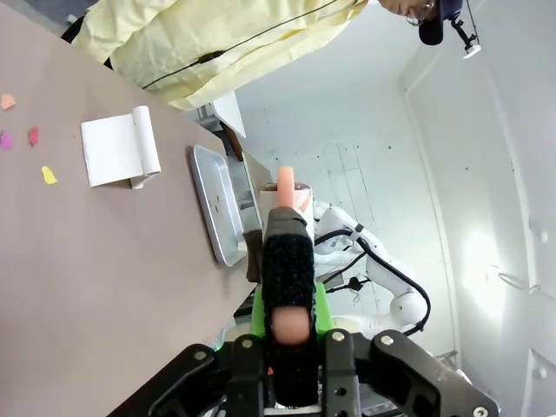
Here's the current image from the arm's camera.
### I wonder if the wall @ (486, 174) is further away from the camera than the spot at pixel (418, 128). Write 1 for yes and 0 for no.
0

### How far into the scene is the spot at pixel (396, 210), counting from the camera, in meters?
About 3.757 m.

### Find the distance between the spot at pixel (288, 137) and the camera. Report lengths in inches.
Looks like 154.2 in.

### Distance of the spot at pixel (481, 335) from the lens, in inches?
I'd estimate 109.7 in.

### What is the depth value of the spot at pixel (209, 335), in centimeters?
It's 67.6 cm away.

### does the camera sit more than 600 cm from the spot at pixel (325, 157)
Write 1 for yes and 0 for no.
0

